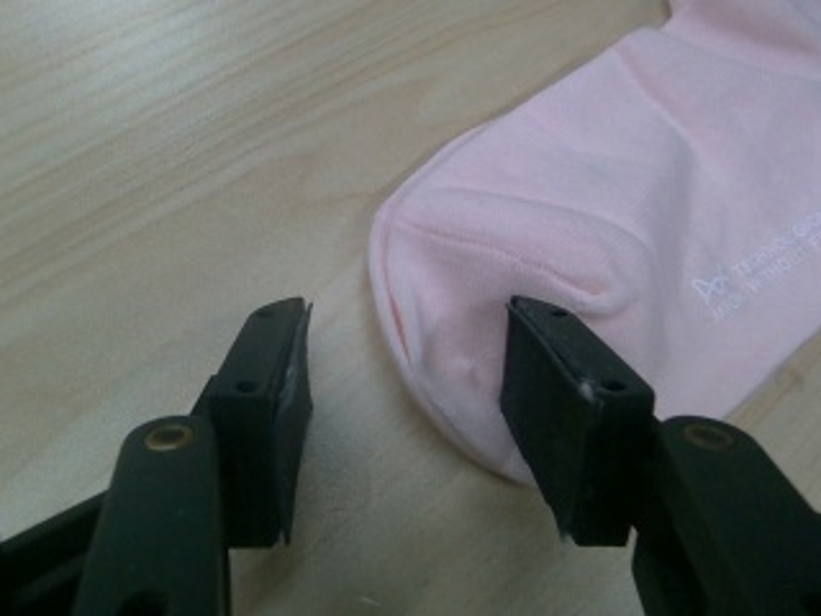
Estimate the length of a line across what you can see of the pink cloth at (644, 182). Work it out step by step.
Real span ≈ 8.2 cm
Edges: (577, 73), (765, 377)
Span in the image = sqrt((765 - 577)^2 + (377 - 73)^2) = 357 px
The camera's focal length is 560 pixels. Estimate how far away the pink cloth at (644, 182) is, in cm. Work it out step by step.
Depth = focal length * real span / span in the image = 560 * 8.2 / 357 = 12.9 cm
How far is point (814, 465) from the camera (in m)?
0.112
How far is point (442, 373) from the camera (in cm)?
9.6
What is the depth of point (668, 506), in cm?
6.3
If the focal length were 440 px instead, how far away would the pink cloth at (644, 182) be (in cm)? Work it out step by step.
Depth = focal length * real span / span in the image = 440 * 8.2 / 357 = 10.1 cm
